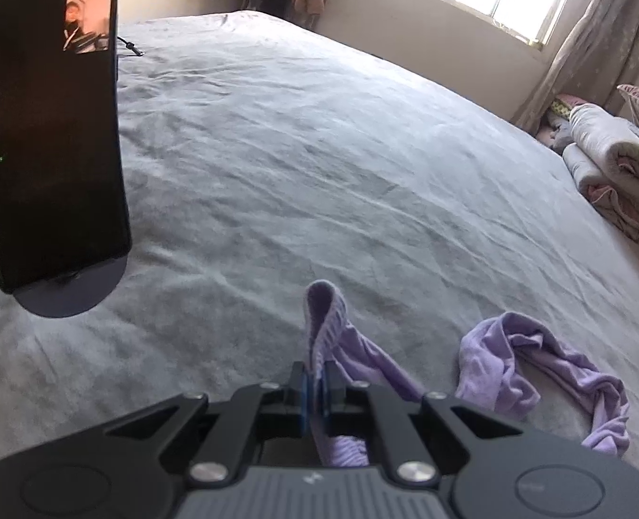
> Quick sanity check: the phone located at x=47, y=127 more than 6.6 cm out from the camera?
yes
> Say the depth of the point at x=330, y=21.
213.8 cm
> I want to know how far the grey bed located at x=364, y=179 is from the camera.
37.6 cm
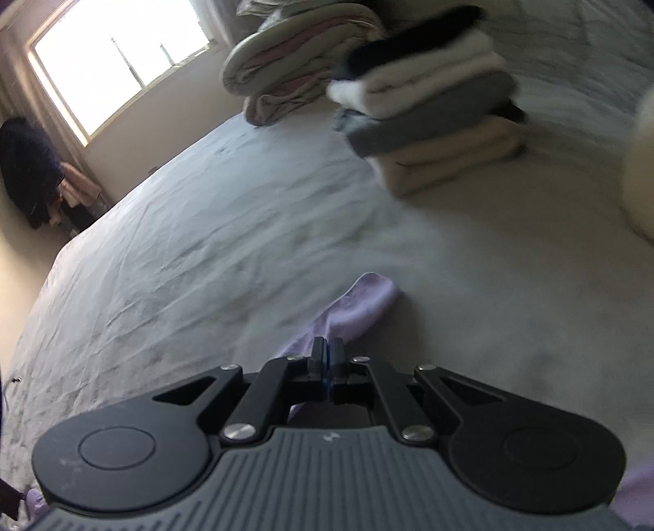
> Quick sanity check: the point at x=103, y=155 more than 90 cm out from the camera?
yes
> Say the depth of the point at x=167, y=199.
77.4 cm
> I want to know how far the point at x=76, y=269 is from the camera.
90.3 cm
